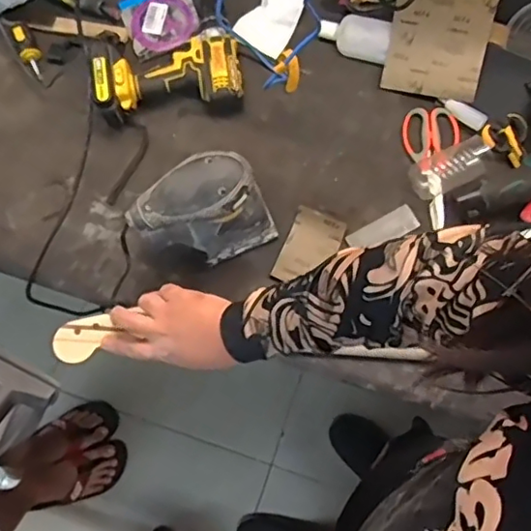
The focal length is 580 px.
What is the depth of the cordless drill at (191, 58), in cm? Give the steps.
Opposite edges: (91, 84), (243, 76)
Physical size ≈ 22.1 cm
Apparent size = √((243 − 91)² + (84 − 76)²) = 152 px
Distance from the camera = focal length × physical size / apparent size = 580 × 22.1 / 152 = 84.3 cm
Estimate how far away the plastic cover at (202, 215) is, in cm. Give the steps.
Opposite edges: (127, 224), (253, 172)
Physical size ≈ 17.4 cm
Apparent size = √((253 − 127)² + (224 − 172)²) = 136 px
Distance from the camera = focal length × physical size / apparent size = 580 × 17.4 / 136 = 74.2 cm
